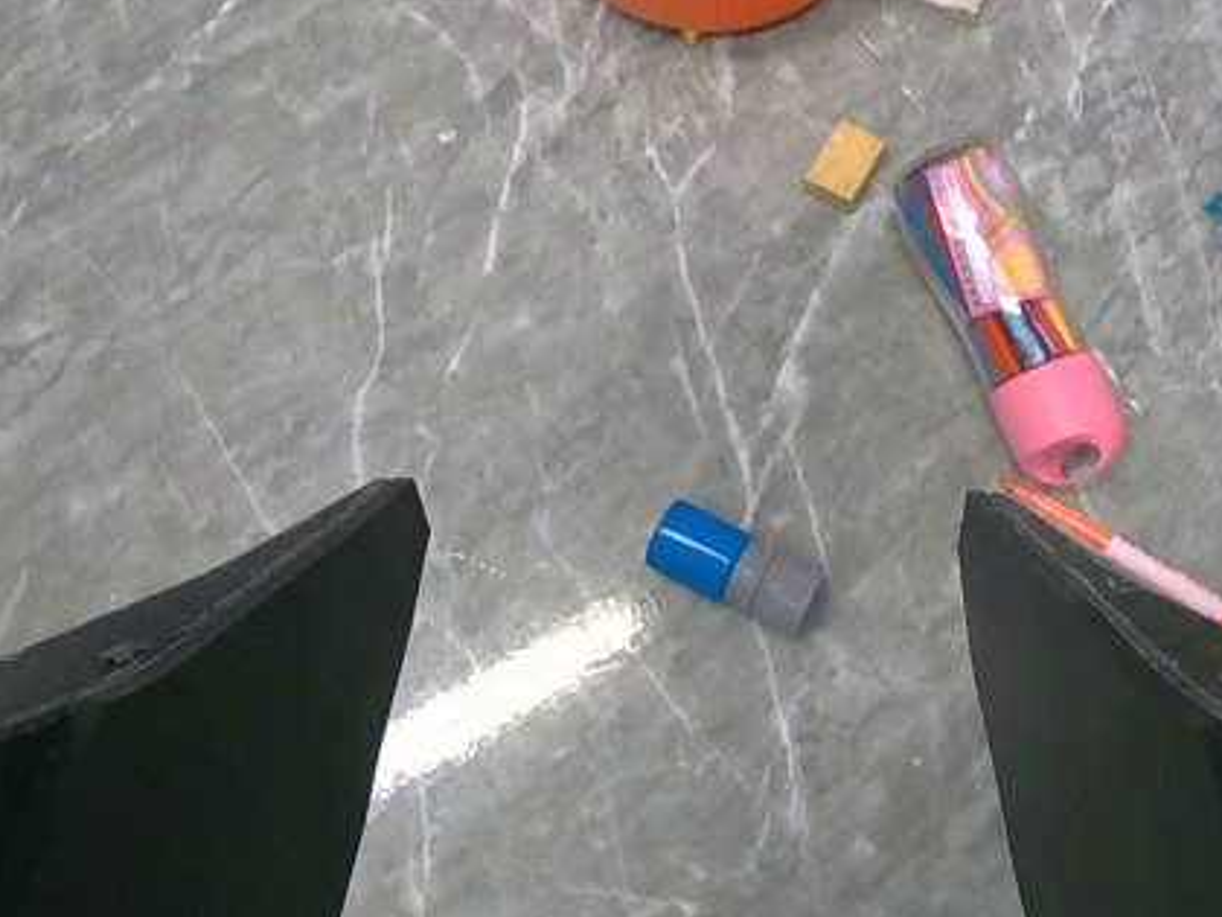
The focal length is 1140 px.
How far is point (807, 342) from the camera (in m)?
0.457
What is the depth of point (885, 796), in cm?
40.2
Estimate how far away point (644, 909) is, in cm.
38.9
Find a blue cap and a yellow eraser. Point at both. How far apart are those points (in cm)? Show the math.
Blue cap: pixel (696, 545), depth: about 40.2 cm
Yellow eraser: pixel (839, 173), depth: about 46.8 cm
Difference in the image plane: about 15.4 cm
Depth difference = 46.8 - 40.2 = 6.6 cm
Straight-line distance = sqrt(difference in the image plane^2 + depth difference^2) = sqrt(15.4^2 + 6.6^2) = 16.8 cm
